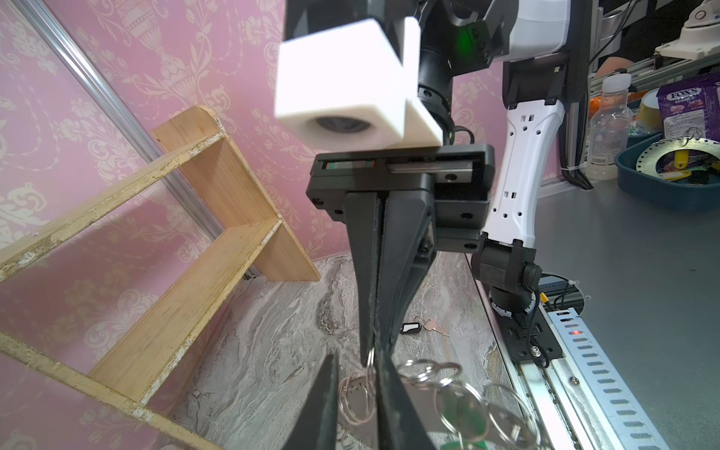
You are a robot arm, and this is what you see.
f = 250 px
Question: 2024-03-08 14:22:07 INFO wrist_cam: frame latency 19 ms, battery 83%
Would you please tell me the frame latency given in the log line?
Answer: It is 19 ms.

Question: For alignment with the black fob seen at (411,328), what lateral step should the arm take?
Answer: right: 11.1 cm

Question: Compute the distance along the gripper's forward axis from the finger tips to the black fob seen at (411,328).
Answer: 29.3 cm

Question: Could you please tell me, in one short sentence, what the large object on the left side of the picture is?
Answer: It is a wooden shelf unit.

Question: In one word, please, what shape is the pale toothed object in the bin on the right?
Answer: Ring

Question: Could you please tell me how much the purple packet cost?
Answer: Sorry, the photo can't show that.

